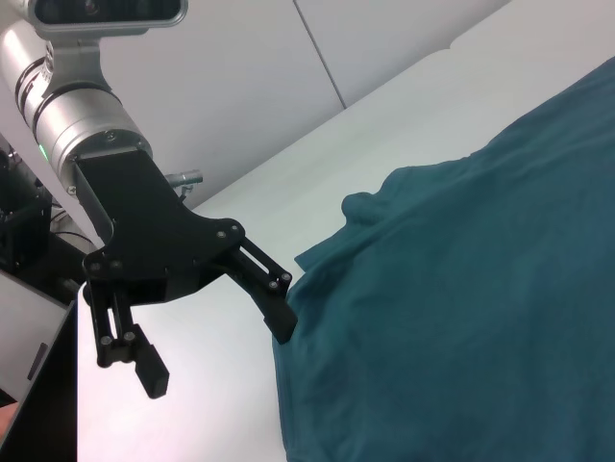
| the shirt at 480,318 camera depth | 15.2 inches |
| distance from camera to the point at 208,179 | 32.5 inches |
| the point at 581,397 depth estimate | 12.2 inches |
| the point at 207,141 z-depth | 31.7 inches |
